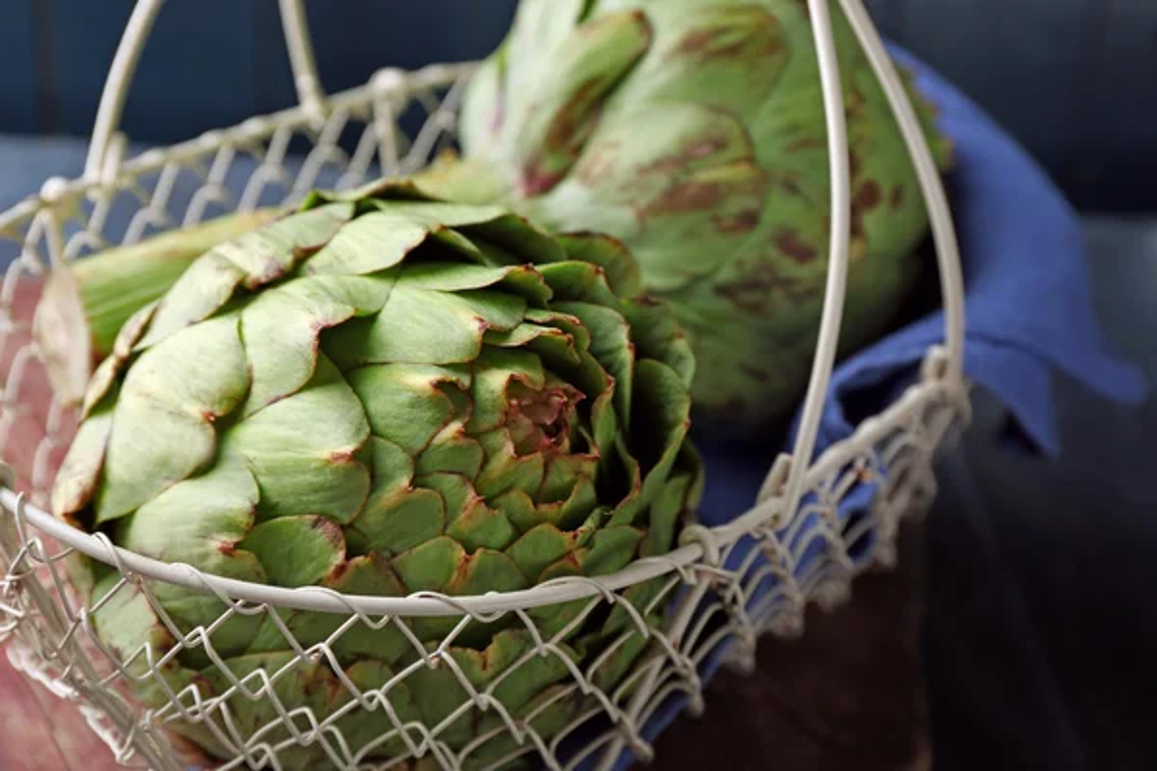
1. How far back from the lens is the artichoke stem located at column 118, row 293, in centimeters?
~40.4 cm.
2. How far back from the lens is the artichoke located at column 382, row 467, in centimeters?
~34.2 cm.
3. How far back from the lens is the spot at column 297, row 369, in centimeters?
~34.3 cm.
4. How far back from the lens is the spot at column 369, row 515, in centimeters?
~34.0 cm.
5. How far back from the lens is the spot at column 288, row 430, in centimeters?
~34.2 cm.
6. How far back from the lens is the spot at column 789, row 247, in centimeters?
~43.1 cm.
